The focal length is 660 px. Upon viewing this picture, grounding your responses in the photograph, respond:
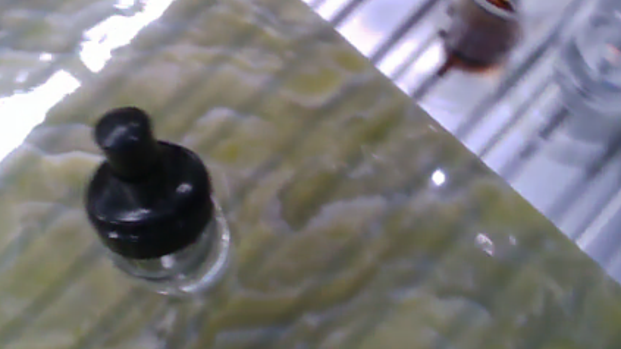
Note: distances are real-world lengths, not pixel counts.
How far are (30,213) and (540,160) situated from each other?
13.58 inches

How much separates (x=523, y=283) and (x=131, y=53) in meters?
0.308

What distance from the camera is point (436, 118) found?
463 millimetres

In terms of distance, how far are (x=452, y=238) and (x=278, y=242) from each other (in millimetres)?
115

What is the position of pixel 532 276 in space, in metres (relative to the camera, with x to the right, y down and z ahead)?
(0.142, 0.066, 0.435)

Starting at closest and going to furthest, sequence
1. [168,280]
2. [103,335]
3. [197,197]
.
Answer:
[197,197] → [168,280] → [103,335]

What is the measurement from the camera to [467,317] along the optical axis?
16.79 inches

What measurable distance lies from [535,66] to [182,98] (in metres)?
0.248

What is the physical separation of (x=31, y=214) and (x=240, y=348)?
165 millimetres

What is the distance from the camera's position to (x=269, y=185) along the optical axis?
44.5 cm

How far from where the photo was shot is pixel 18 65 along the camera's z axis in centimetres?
46.1

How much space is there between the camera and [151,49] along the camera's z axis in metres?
0.467

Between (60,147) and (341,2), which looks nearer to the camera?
(60,147)

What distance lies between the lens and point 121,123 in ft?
0.963

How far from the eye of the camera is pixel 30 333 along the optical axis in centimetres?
41.5

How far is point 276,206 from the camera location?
0.441m

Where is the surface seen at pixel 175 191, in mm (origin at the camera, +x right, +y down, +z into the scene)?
(-66, 8, 319)

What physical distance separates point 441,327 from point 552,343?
0.228 feet

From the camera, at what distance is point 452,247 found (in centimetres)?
43.8

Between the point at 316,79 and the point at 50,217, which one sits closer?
the point at 50,217

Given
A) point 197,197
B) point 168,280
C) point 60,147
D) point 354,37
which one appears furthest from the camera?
point 354,37

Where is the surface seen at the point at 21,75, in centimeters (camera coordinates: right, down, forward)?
(-20.3, -7.0, 45.9)

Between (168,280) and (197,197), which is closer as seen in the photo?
(197,197)
